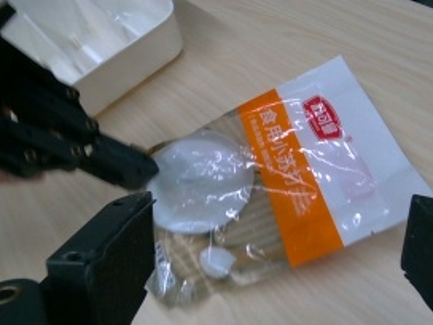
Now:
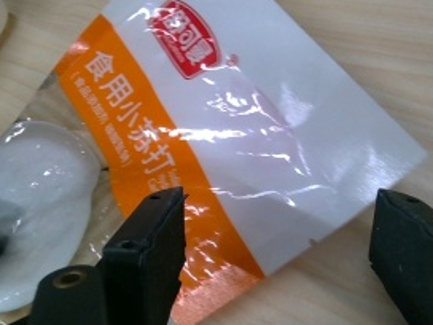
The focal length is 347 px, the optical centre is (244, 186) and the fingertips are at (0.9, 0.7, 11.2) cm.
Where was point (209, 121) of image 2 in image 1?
[329, 168]
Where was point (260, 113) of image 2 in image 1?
[359, 171]
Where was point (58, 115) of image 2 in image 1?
[234, 134]
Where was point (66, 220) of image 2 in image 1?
[231, 193]
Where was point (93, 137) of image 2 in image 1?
[252, 153]
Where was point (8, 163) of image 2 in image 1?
[193, 149]
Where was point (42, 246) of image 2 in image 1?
[215, 202]
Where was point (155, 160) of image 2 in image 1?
[291, 177]
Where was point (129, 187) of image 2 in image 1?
[275, 188]
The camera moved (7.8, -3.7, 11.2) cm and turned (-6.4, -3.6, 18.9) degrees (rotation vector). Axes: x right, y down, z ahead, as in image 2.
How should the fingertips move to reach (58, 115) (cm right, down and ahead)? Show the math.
In image 1: (234, 134)
Lens distortion: small
Corrected for the turn = (234, 134) rotated by (6.4, 3.6, -18.9) degrees = (232, 97)
Parallax in x = 232 − 58 = 174 px
Pixels from centre = 232 − 244 = -12 px
Depth = (focal length × move right − pixels from centre × move ahead) / parallax = (347 × 7.8 − (-12) × 11.2) / 174 = (2706.6 − (-134.4)) / 174 = 2841 / 174 = 16.3 cm
Right of the camera = (x − centre x) × depth / focal length = (58 − 244) × 16.3 / 347 = -8.7 cm
Down from the camera = (y − centre y) × depth / focal length = (115 − 186) × 16.3 / 347 = -3.3 cm
Offset = (right, down, depth) − fingertips = (-8.7, -3.3, 16.3) − (0.9, 0.7, 11.2) = (-9.6, -4.0, 5.1) cm
Between the fingers? no
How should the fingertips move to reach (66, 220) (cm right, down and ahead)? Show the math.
In image 1: (231, 193)
Lens distortion: small
Corrected for the turn = (231, 193) rotated by (6.4, 3.6, -18.9) degrees = (249, 155)
Parallax in x = 249 − 66 = 183 px
Pixels from centre = 249 − 244 = 5 px
Depth = (focal length × move right − pixels from centre × move ahead) / parallax = (347 × 7.8 − 5 × 11.2) / 183 = (2706.6 − 56) / 183 = 2650.6 / 183 = 14.5 cm
Right of the camera = (x − centre x) × depth / focal length = (66 − 244) × 14.5 / 347 = -7.4 cm
Down from the camera = (y − centre y) × depth / focal length = (220 − 186) × 14.5 / 347 = 1.4 cm
Offset = (right, down, depth) − fingertips = (-7.4, 1.4, 14.5) − (0.9, 0.7, 11.2) = (-8.3, 0.7, 3.3) cm
Between the fingers? no
